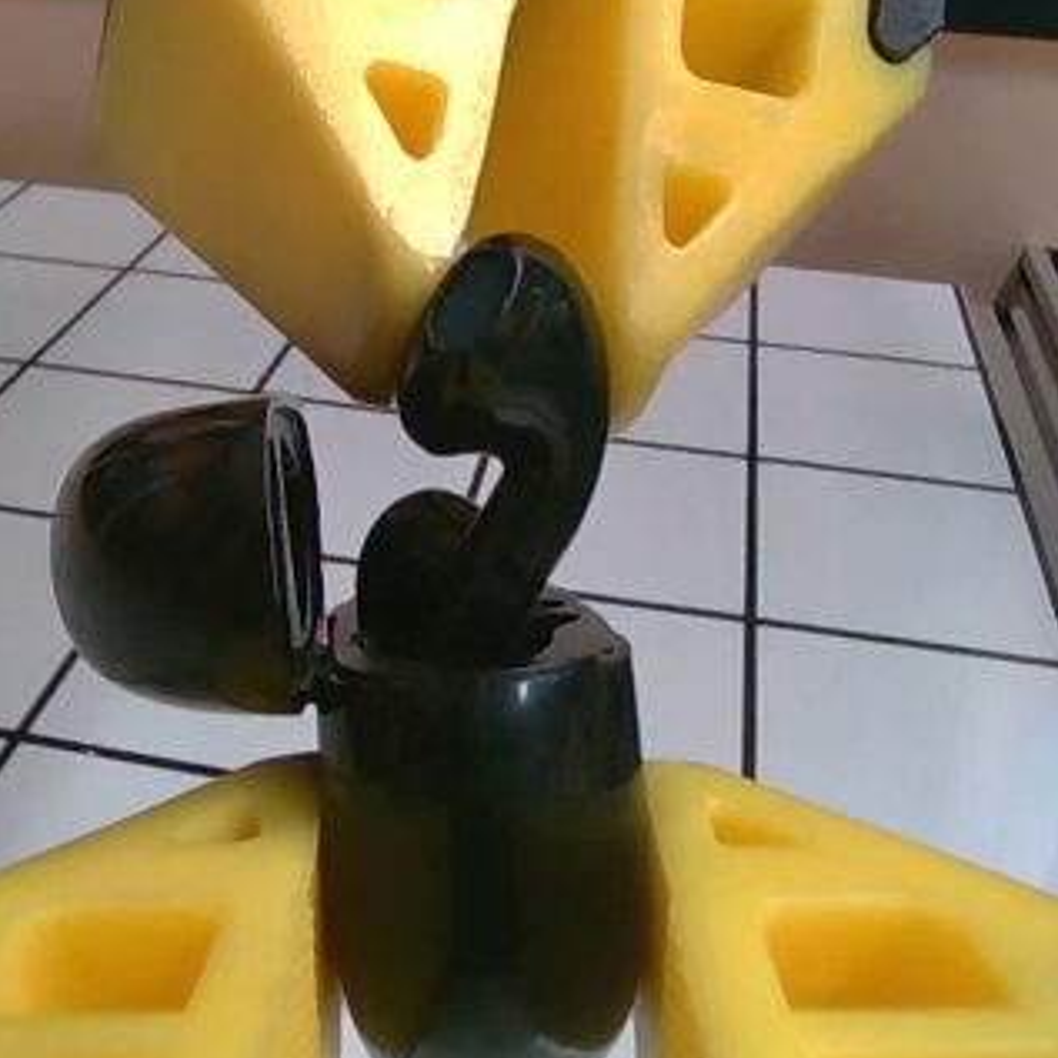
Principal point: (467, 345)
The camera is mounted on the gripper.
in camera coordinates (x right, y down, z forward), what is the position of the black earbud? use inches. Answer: (0.1, 0.1, 3.2)
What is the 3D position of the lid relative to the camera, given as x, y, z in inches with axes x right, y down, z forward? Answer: (-0.7, 0.5, 3.2)
